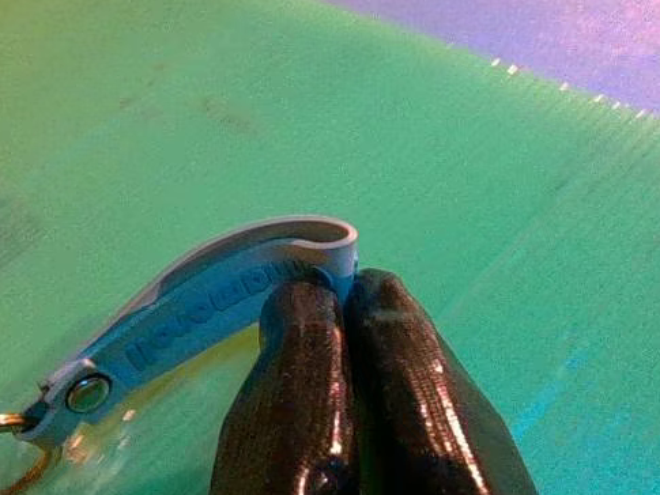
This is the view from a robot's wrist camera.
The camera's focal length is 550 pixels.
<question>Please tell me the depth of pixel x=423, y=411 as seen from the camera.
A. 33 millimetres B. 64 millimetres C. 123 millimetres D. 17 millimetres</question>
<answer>B. 64 millimetres</answer>
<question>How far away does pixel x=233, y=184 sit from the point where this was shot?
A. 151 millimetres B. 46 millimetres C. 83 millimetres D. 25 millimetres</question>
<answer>A. 151 millimetres</answer>
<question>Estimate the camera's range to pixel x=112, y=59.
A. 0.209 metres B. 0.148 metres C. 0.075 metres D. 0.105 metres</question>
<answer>A. 0.209 metres</answer>
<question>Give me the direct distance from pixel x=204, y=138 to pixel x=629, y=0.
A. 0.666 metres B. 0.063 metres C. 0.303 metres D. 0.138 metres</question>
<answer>D. 0.138 metres</answer>
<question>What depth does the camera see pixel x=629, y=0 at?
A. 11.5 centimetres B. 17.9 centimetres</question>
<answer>B. 17.9 centimetres</answer>
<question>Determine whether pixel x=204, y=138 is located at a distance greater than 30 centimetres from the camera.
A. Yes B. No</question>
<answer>B. No</answer>
